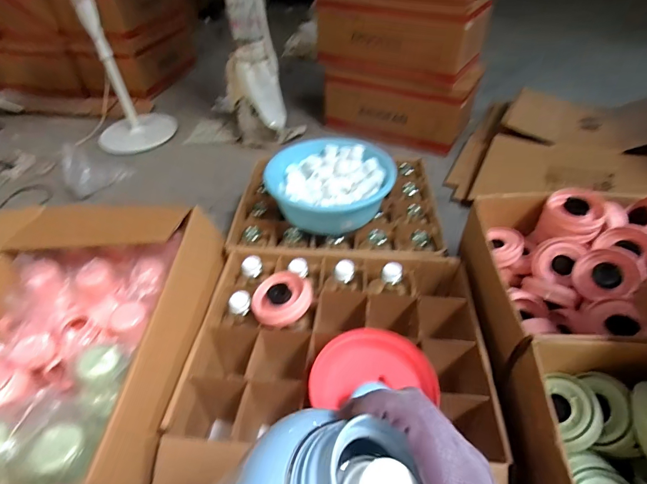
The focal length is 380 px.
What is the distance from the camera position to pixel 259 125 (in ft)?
6.218

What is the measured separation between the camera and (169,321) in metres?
0.802

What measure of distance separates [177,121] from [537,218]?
6.185 feet

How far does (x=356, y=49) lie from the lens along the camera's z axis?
5.805 ft

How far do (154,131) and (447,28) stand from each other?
1.519 metres

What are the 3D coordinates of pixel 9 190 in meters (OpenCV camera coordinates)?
(-1.398, -0.232, 1.685)

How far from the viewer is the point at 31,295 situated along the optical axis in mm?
858

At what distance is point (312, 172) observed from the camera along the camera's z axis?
3.781 ft

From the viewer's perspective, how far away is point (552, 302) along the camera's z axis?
0.936 meters

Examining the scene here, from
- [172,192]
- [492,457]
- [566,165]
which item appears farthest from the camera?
[172,192]

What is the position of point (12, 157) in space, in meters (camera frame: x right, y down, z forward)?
(-1.445, -0.395, 1.758)

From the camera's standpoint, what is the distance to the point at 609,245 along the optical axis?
930mm

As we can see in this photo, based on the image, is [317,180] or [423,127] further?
[423,127]

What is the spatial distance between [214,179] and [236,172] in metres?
0.225

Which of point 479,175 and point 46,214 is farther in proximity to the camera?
point 479,175

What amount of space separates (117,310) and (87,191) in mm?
1057

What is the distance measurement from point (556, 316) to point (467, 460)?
0.849m

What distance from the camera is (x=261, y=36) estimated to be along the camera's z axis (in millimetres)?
1654

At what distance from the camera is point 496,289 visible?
0.814 m

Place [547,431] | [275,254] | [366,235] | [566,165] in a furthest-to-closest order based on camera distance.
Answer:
[566,165] → [366,235] → [275,254] → [547,431]

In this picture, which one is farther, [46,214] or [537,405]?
[46,214]

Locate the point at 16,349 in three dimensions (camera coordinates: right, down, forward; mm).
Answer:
(-647, 226, 797)

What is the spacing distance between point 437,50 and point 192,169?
1244 millimetres
